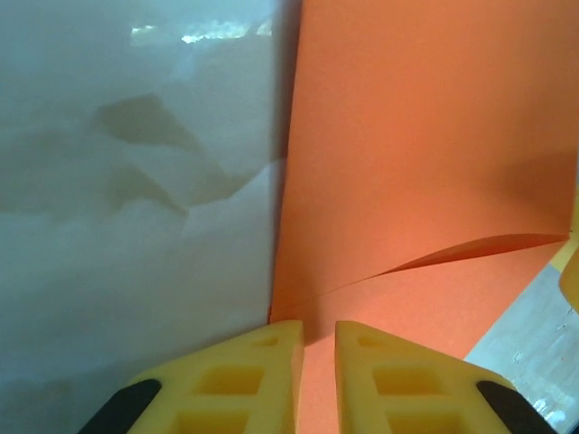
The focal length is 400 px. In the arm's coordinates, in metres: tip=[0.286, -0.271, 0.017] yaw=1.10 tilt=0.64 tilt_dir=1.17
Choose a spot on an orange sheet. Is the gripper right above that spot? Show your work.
Orange sheet: pixel (443, 51)
Going straight down, the gripper lands at: (315, 334)
Error right in the picture: about 0.032 m
Error up in the picture: about 0.062 m
Picture right, in the arm's axes = (cos(yaw), sin(yaw)) = (cos(1.10), sin(1.10)) = (0.454, 0.891)
Picture up, in the arm's axes = (-sin(yaw), cos(yaw)) = (-0.891, 0.454)
Move = error right * picture right + error up * picture up = 0.032 * (0.454, 0.891) + 0.062 * (-0.891, 0.454) = (-0.041, 0.057) m
Target = tip + move = (0.286, -0.271) + (-0.041, 0.057) = (0.245, -0.214) m
Distance to move = sqrt((-0.041)^2 + 0.057^2) = 0.070 m
Lined up (within 0.02 m)? 0.070 >= 0.02, so no
